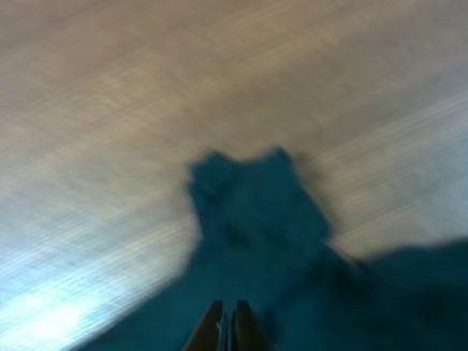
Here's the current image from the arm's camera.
Camera view: the long dark cloth garment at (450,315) left or right of the gripper?
right
How far in front of the end effector tip, along its axis, is the long dark cloth garment, in millimetres? Digits only.
41
